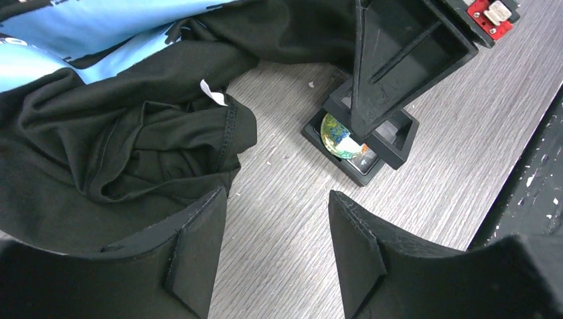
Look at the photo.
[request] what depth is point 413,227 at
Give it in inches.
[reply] 9.3 inches.
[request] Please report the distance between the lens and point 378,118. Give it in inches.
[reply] 7.1 inches.
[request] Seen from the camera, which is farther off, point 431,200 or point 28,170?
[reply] Point 431,200.
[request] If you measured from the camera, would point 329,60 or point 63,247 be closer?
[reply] Point 63,247.
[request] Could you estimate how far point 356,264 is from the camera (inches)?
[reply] 3.7 inches.
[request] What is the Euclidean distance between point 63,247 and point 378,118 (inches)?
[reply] 8.3 inches.
